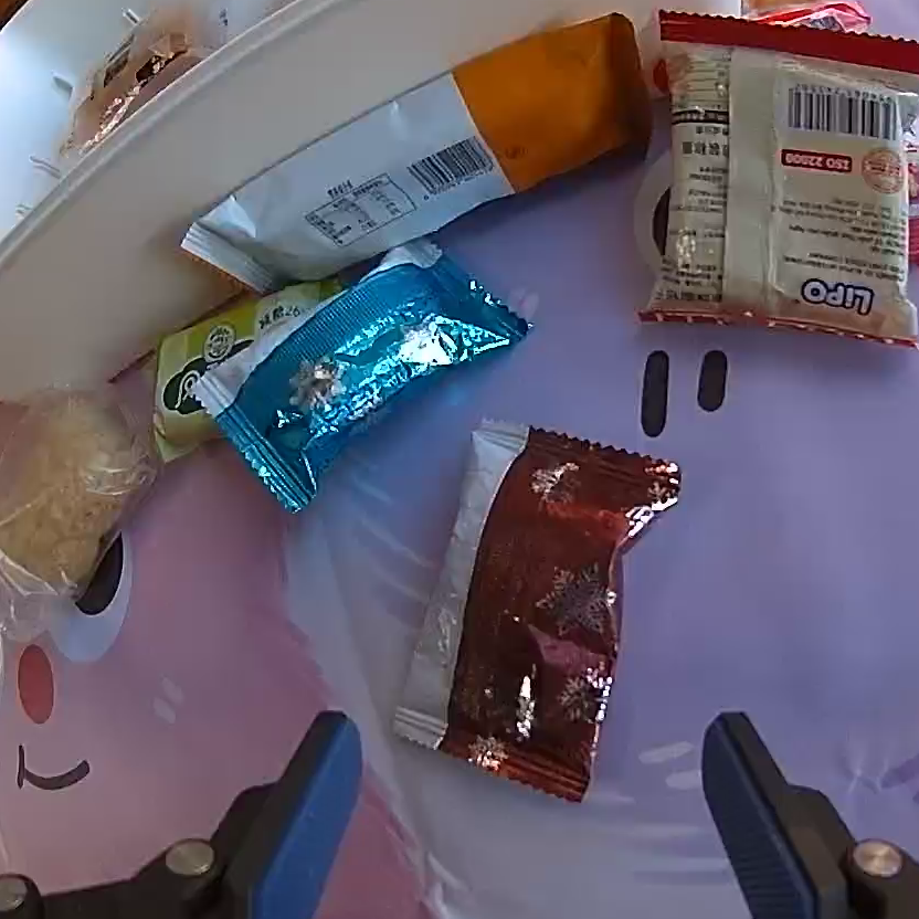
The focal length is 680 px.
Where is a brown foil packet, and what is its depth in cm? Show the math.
Position in the image: (540, 605)
Edges: (485, 771), (584, 439)
Apparent span = √((584 - 485)² + (771 - 439)²) = 346 px
Actual span ≈ 8.1 cm
Distance from the camera = focal length × actual span / apparent span = 680 × 8.1 / 346 = 15.9 cm
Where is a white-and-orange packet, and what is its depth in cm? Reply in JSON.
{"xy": [441, 164], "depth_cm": 14.8}
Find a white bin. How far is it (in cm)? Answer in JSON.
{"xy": [264, 152], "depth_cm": 14.4}
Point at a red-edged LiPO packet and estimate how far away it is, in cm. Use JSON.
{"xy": [794, 186], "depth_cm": 13.0}
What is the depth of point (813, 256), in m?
0.14
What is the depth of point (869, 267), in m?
0.13
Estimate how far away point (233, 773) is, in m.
0.19
